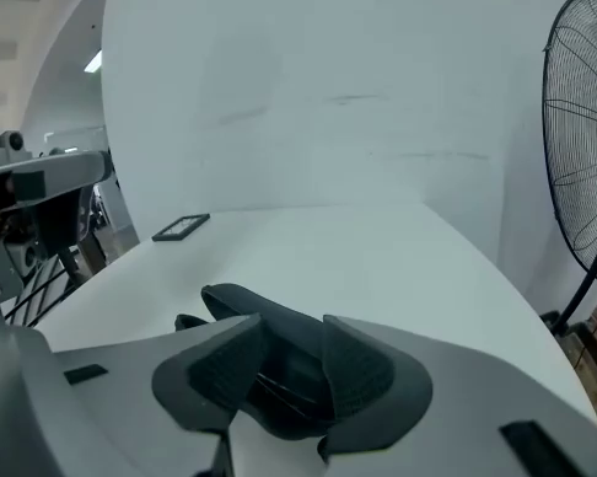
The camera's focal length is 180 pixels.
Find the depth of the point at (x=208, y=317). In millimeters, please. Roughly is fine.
218mm.
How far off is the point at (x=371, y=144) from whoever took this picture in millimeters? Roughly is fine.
427mm.
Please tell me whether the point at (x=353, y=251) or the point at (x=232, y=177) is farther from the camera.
The point at (x=232, y=177).
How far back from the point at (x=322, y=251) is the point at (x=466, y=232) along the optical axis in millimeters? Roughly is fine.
154mm.
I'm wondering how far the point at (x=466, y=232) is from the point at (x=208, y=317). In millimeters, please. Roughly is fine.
714mm.
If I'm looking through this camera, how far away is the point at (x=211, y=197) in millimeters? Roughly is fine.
572mm.
